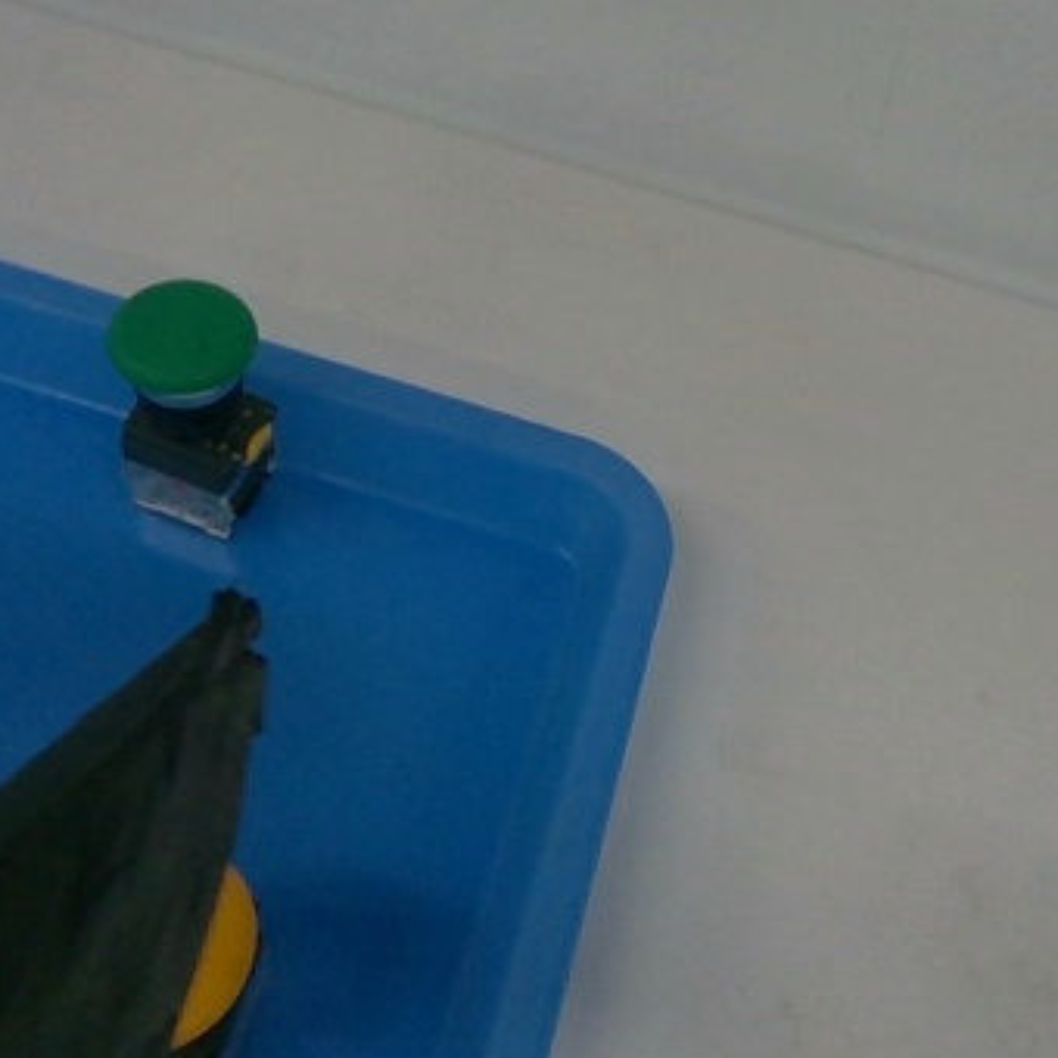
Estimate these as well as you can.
Guess how far the green button is from the lens. Round it.
=> Around 0.32 meters.
Estimate the green button's real width, not how big it looks in the image. Round it.
=> Around 0.04 meters across.
